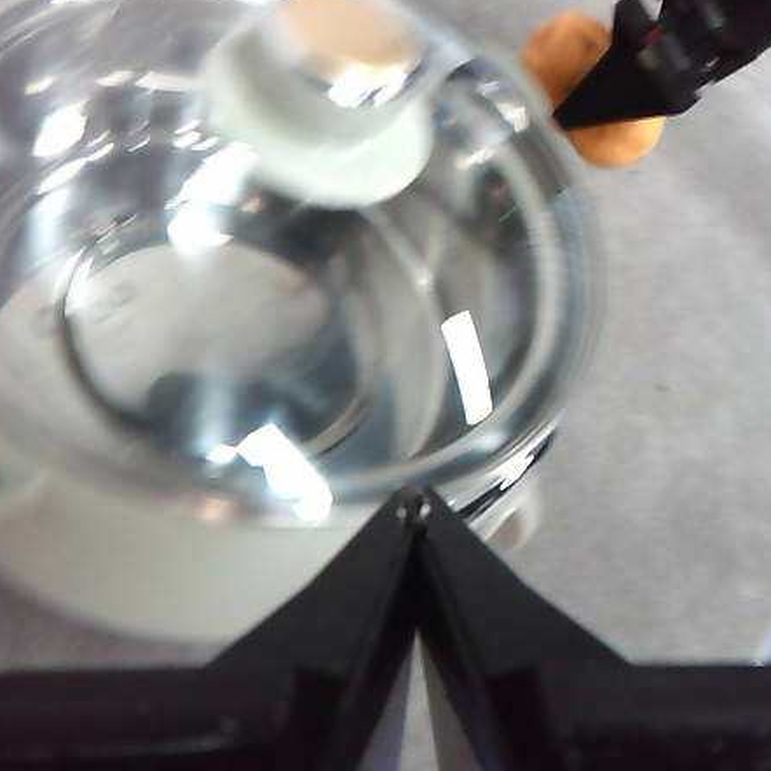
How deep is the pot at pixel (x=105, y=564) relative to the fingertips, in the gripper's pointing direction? about 3.1 in
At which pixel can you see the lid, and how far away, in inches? (x=227, y=248), 14.8 in
